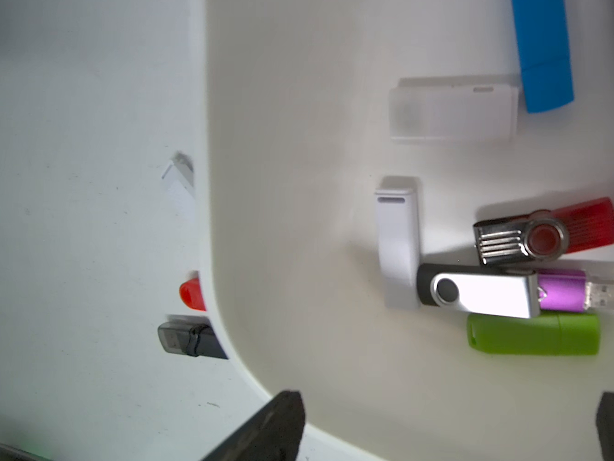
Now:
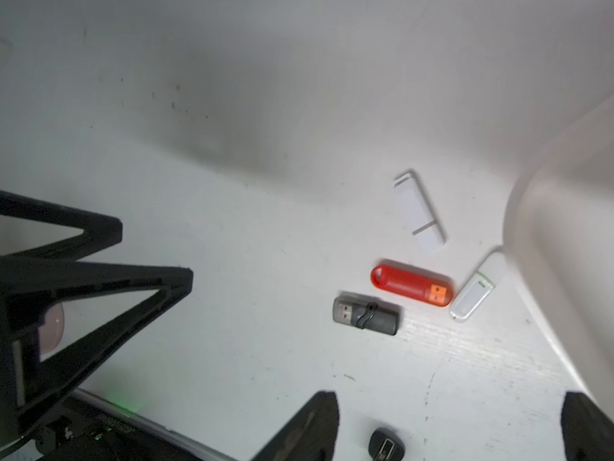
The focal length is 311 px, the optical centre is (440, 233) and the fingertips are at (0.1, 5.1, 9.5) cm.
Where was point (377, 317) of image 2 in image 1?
[206, 341]
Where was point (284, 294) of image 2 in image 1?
[115, 327]
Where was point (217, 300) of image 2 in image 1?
[63, 342]
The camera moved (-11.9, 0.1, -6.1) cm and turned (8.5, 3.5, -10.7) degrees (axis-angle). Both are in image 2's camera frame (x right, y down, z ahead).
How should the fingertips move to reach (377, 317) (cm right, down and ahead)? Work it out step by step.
Match in image 1: (206, 341)
Lens distortion: small
Without the rotation = (206, 341) rotated by (-8.5, -3.5, 10.7) degrees = (137, 349)
Shift in x = 137 - 377 = -240 px
Pixels from centre = 137 - 440 = -303 px
Depth = (focal length * move right - pixels from centre * move ahead) / shift = (311 * (-11.9) - (-303) * (-6.1)) / (-240) = (-3700.9 - 1848.3) / (-240) = -5549.2 / (-240) = 23.1 cm
Right of the camera ≈ -4.6 cm
Down from the camera ≈ 5.8 cm
From the fingertips = (right, down, depth) - fingertips = (-4.6, 5.8, 23.1) - (0.1, 5.1, 9.5) = (-4.7, 0.7, 13.6) cm
Would closing now pinch that exact spot? no
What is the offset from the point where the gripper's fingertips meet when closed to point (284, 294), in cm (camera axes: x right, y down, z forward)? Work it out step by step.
Match in image 1: (115, 327)
Lens distortion: small
Without the rotation = (115, 327) rotated by (-8.5, -3.5, 10.7) degrees = (38, 316)
Shift in x = 38 - 284 = -246 px
Pixels from centre = 38 - 440 = -402 px
Depth = (focal length * move right - pixels from centre * move ahead) / shift = (311 * (-11.9) - (-402) * (-6.1)) / (-246) = (-3700.9 - 2452.2) / (-246) = -6153.1 / (-246) = 25.0 cm
Right of the camera ≈ -12.6 cm
Down from the camera ≈ 4.6 cm
From the fingertips = (right, down, depth) - fingertips = (-12.6, 4.6, 25.0) - (0.1, 5.1, 9.5) = (-12.7, -0.5, 15.5) cm
Would closing now pinch that exact spot? no
